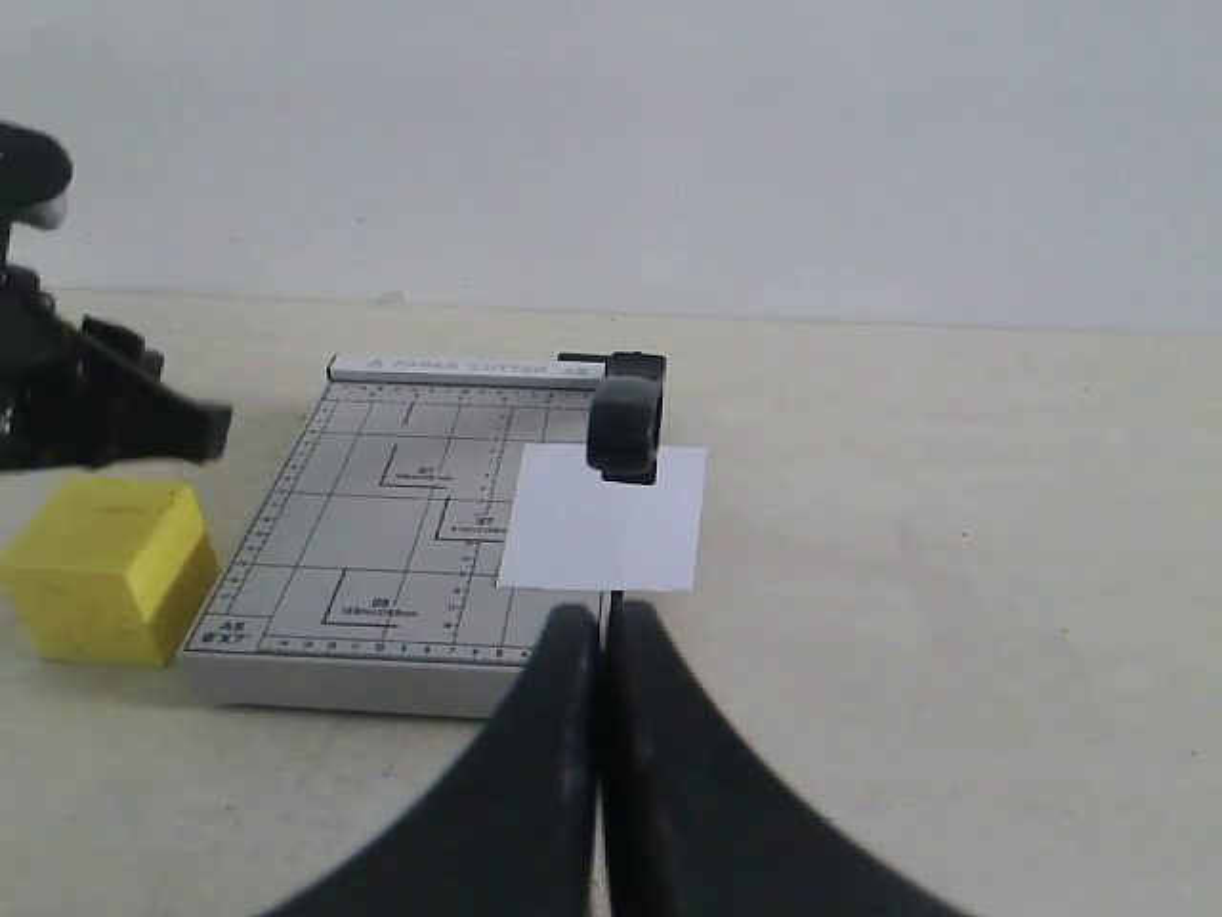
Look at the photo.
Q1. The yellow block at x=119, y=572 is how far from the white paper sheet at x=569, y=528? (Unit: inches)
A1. 8

